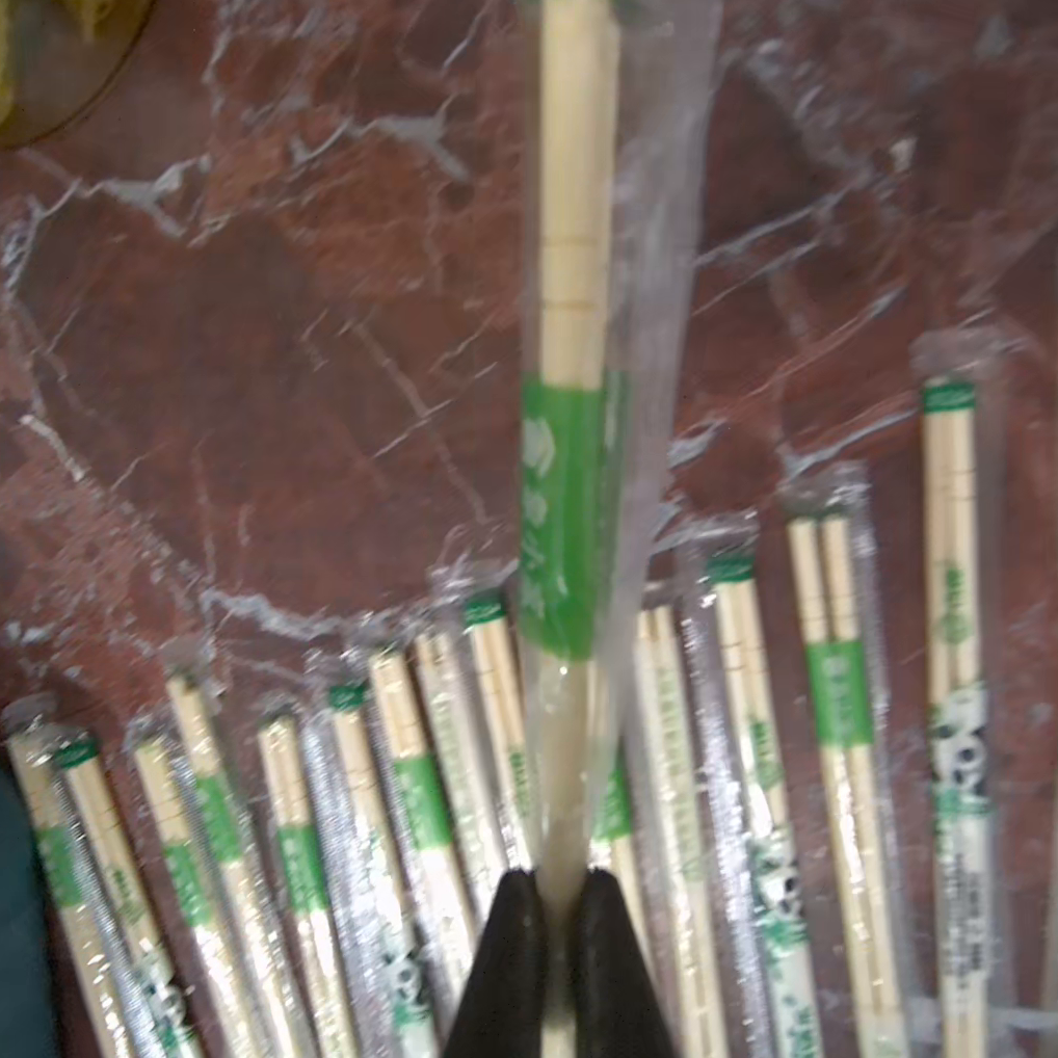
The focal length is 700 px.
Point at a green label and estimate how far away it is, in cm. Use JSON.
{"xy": [835, 657], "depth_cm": 18.4}
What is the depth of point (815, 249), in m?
0.18
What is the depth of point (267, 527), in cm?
21.4
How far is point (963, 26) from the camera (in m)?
0.17
